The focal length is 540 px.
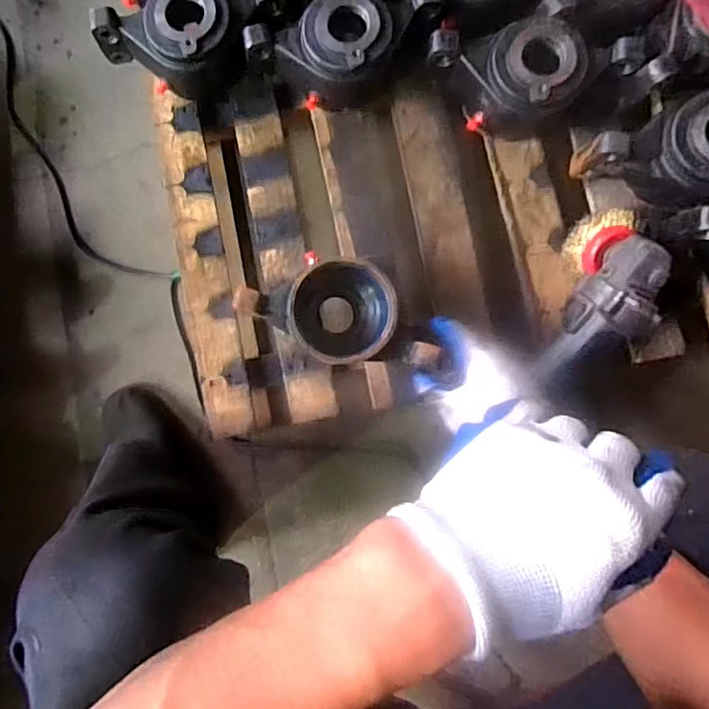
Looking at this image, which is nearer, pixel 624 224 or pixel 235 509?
pixel 624 224

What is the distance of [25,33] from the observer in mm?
724

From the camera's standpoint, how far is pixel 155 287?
0.74 m

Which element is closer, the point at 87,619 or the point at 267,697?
the point at 267,697

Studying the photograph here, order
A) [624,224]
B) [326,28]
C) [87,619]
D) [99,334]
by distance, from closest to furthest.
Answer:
[87,619]
[326,28]
[624,224]
[99,334]

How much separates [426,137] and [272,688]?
0.62 metres

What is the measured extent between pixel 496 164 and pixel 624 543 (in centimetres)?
53.6

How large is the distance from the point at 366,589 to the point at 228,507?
53.0 centimetres

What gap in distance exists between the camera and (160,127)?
2.110ft

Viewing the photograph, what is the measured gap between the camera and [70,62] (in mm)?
731

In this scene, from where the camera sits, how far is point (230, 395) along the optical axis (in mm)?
654

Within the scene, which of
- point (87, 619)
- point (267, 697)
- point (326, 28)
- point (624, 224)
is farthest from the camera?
point (624, 224)

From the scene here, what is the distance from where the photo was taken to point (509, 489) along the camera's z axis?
0.29 meters

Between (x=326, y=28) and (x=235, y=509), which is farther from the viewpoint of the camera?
(x=235, y=509)

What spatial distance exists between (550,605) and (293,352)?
0.44m

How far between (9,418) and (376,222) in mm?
587

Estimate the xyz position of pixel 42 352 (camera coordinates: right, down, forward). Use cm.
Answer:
(-46.9, -0.5, 73.3)

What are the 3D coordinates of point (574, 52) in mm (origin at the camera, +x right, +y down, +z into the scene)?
(232, -335, 612)

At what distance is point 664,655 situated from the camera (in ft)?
1.32

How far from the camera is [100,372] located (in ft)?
2.40

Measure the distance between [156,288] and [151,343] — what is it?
8.1 centimetres

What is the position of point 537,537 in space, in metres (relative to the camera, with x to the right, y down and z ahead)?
(0.081, 0.083, 0.281)

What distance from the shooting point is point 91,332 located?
2.401 feet
